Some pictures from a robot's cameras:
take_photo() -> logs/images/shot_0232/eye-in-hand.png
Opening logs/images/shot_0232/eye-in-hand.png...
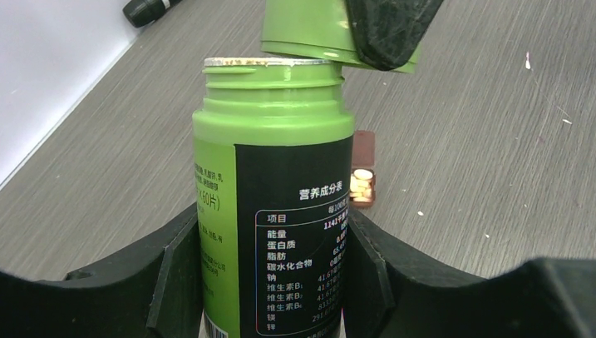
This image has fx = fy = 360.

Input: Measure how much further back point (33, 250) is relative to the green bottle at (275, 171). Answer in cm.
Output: approximately 33.6 cm
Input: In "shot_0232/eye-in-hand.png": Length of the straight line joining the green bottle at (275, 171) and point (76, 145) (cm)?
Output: approximately 51.3 cm
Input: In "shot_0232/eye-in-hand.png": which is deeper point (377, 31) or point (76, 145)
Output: point (76, 145)
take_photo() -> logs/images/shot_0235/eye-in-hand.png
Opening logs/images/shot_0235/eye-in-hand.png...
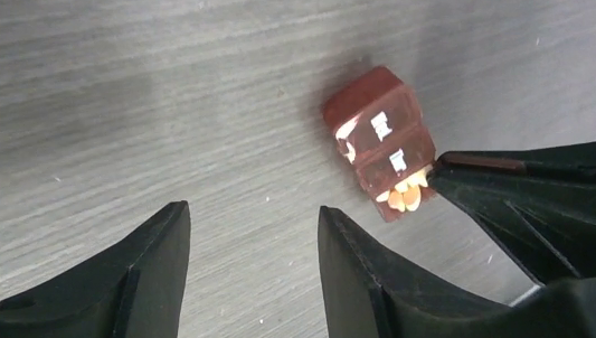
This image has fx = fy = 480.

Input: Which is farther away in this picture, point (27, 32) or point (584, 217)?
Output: point (584, 217)
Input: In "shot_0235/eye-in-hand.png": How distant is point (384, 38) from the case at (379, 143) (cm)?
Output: approximately 5.1 cm
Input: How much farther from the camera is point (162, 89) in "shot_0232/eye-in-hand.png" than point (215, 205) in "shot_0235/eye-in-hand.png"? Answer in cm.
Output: 30.9 cm
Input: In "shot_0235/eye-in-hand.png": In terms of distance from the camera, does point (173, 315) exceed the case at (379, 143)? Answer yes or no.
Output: no
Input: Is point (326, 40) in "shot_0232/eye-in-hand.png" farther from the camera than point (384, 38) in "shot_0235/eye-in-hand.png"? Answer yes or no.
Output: no
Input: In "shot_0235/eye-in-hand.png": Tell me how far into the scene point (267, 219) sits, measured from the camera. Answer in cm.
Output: approximately 23.4 cm
